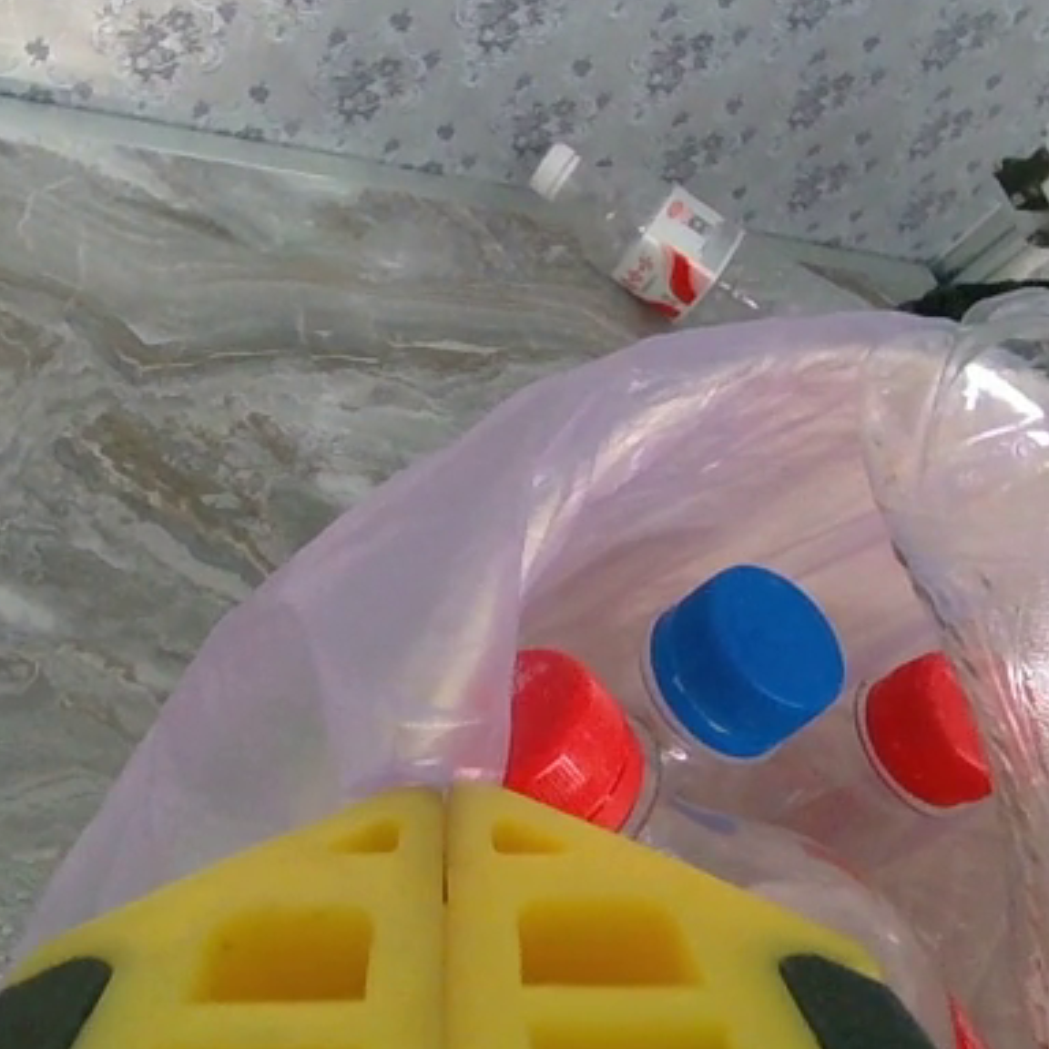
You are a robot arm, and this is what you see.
Operator: In a swap of the red cap at (921, 741) and the blue cap at (747, 654), is the red cap at (921, 741)'s trip across the image toward the right or left?
Robot: left
Operator: Turning the picture a quarter turn clockwise, is the red cap at (921, 741) then above or below the blue cap at (747, 654)?
Robot: below
